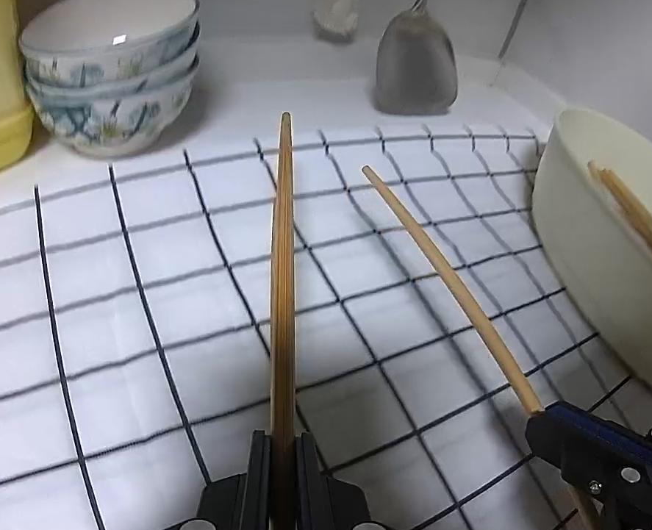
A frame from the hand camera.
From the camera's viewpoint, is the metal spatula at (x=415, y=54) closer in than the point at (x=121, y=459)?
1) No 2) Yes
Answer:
1)
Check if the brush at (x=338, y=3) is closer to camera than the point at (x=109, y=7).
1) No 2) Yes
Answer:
1)
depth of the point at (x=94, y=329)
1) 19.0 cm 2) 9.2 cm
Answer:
1)
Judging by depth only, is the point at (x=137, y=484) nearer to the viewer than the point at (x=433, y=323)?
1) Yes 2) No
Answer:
1)
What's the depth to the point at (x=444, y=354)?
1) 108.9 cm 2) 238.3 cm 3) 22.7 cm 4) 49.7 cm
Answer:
3)
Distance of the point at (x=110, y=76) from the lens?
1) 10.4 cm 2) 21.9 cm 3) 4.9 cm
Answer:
2)
